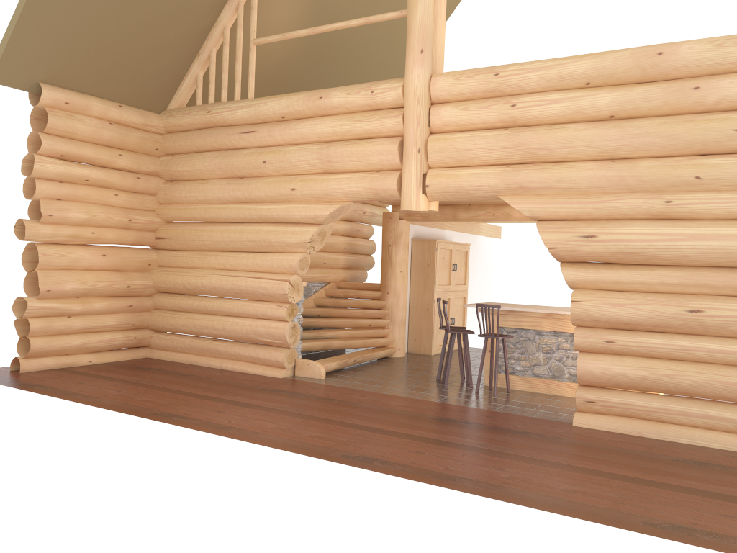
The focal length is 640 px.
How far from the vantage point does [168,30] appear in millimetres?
10445

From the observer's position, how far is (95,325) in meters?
10.6

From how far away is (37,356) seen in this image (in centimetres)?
980

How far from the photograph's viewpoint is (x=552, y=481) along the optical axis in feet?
18.2

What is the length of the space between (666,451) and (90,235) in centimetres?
891

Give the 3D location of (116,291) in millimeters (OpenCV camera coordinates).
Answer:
(-4293, 264, 10893)

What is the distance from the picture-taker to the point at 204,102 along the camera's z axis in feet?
39.6

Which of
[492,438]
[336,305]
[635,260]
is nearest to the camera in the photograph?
[492,438]

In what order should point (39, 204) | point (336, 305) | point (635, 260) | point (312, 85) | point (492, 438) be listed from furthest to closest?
point (312, 85) > point (336, 305) > point (39, 204) > point (635, 260) > point (492, 438)

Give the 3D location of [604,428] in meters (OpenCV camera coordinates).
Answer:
(2.75, 1.77, 7.44)

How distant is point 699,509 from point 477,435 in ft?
7.99

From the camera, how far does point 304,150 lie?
9818mm

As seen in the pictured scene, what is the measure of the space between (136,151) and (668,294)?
876 cm

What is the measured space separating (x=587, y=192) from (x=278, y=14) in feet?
23.0

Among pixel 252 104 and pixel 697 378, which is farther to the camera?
pixel 252 104

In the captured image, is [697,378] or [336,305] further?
[336,305]

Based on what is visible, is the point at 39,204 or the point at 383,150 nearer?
the point at 383,150

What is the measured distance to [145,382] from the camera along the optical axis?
30.2ft

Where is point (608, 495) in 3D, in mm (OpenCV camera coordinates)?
(1976, 1804, 5253)

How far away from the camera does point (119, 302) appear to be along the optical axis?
1097 cm

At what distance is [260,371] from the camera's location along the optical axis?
1020cm

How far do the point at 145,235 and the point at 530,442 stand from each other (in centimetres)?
778

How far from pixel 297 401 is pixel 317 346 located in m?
2.68
